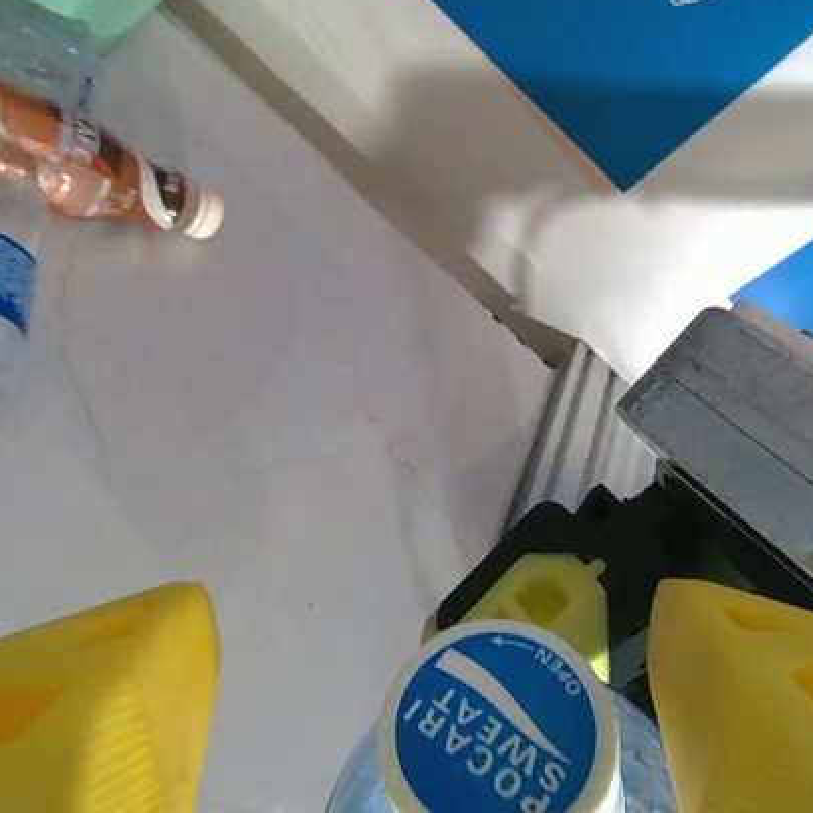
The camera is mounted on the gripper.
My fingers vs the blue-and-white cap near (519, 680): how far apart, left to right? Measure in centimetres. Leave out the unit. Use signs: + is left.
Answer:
-1.1
